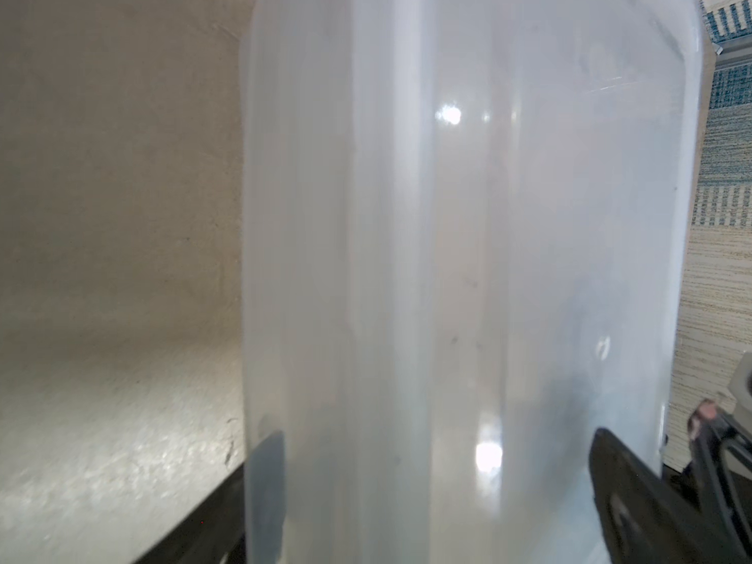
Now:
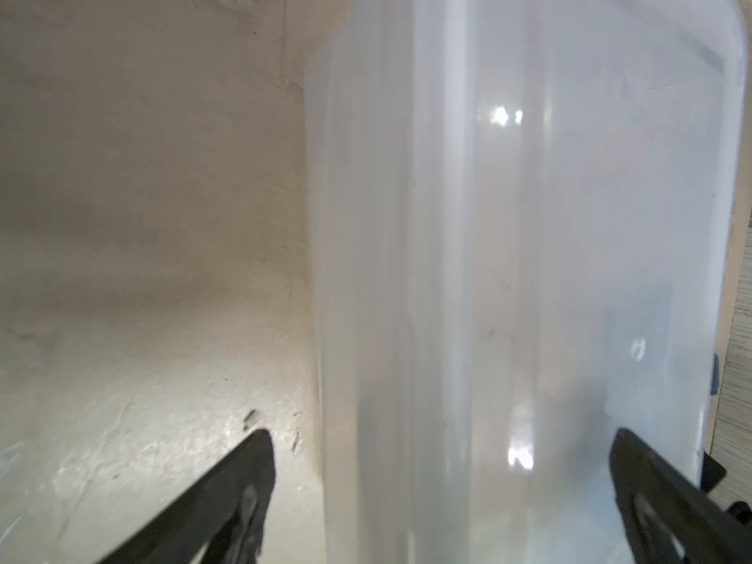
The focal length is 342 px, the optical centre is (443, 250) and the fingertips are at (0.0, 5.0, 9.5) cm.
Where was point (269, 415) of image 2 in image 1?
[195, 423]
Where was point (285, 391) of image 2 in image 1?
[216, 393]
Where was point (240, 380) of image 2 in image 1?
[156, 383]
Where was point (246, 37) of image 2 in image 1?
out of view
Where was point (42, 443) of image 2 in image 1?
out of view
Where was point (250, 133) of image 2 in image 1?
[165, 82]
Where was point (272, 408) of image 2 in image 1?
[200, 415]
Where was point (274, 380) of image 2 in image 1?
[201, 381]
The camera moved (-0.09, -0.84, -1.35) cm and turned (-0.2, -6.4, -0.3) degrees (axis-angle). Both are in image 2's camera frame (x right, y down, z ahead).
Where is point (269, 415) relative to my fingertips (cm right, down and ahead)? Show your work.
Match in image 1: (195, 423)
Lens distortion: small, but non-square pixels can throw off triangulation
Depth by eye ≈ 14.2 cm
Right of the camera ≈ -7.2 cm
Down from the camera ≈ 6.4 cm
From the fingertips = (right, down, depth) - fingertips = (-7.2, 6.4, 14.2) - (0.0, 5.0, 9.5) = (-7.2, 1.4, 4.7) cm
Between the fingers? no
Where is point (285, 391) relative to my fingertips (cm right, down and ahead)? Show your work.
Match in image 1: (216, 393)
Lens distortion: small
With the camera's turn undone = (216, 393) rotated by (0.2, 6.4, 0.3) degrees = (267, 382)
Parallax in x = 267 - 285 = -18 px
Pixels from centre = 267 - 443 = -176 px
Depth = (focal length × move right - pixels from centre × move ahead) / parallax = (342 × (-0.09) - (-176) × (-1.35)) / (-18) = (-30.78 - 237.6) / (-18) = -268.38 / (-18) = 14.9 cm
Right of the camera ≈ -6.9 cm
Down from the camera ≈ 5.8 cm
From the fingertips = (right, down, depth) - fingertips = (-6.9, 5.8, 14.9) - (0.0, 5.0, 9.5) = (-6.9, 0.8, 5.4) cm
Between the fingers? no
